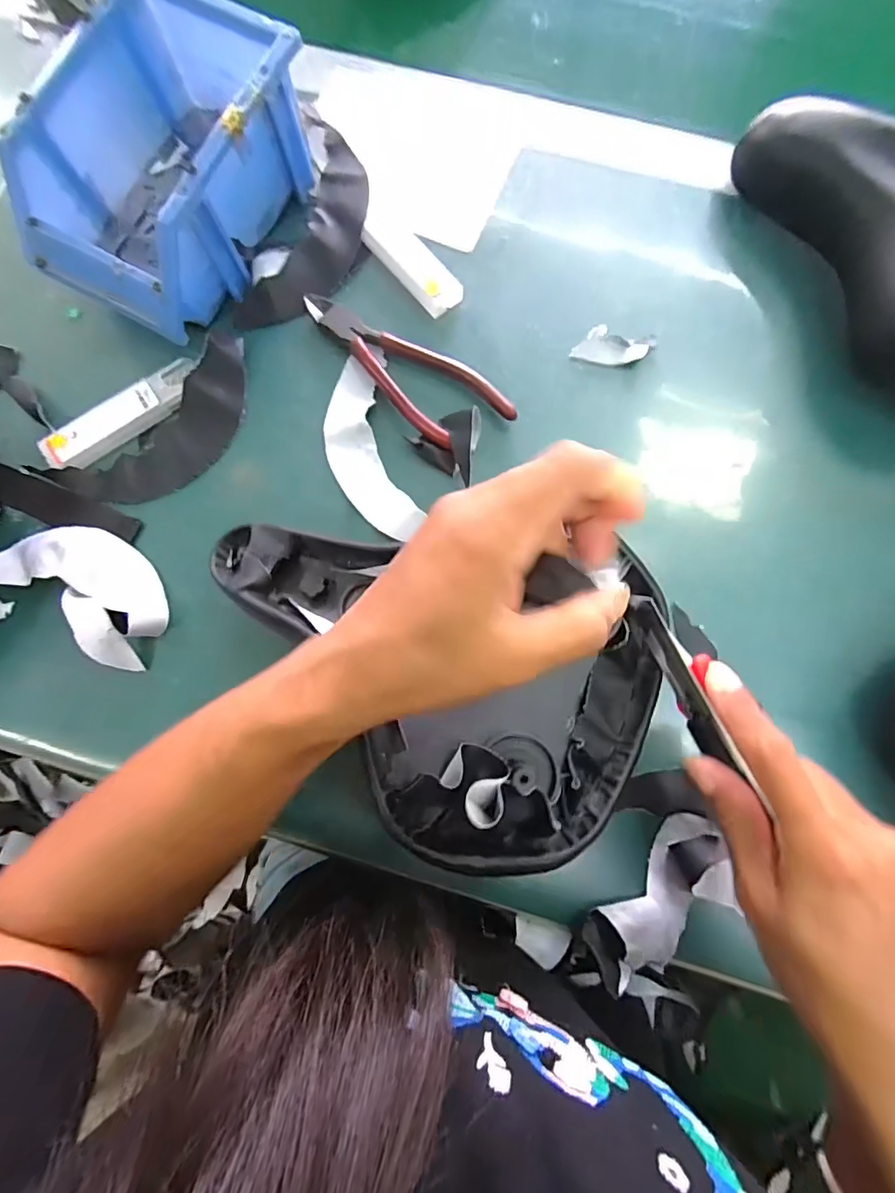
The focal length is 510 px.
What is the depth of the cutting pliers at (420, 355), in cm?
33.9
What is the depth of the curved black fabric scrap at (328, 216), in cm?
35.1
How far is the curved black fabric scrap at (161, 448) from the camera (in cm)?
33.3
